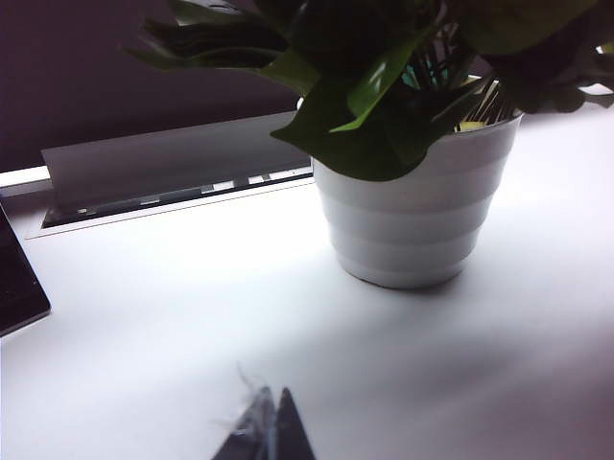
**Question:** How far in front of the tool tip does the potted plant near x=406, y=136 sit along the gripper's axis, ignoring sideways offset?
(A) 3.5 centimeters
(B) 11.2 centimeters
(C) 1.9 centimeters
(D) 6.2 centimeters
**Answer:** (B)

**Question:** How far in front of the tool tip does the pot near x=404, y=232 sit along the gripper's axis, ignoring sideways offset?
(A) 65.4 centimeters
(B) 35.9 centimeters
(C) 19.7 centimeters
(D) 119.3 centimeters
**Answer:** (C)

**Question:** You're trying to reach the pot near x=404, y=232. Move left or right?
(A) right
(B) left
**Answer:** (A)

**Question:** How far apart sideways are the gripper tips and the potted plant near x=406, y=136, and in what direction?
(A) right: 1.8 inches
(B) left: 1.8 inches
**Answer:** (A)

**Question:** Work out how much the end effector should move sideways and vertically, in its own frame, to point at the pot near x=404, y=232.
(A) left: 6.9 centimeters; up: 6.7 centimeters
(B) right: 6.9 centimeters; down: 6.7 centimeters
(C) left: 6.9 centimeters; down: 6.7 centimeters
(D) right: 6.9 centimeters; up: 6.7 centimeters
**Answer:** (B)

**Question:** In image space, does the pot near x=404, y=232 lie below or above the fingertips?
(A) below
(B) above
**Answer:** (B)

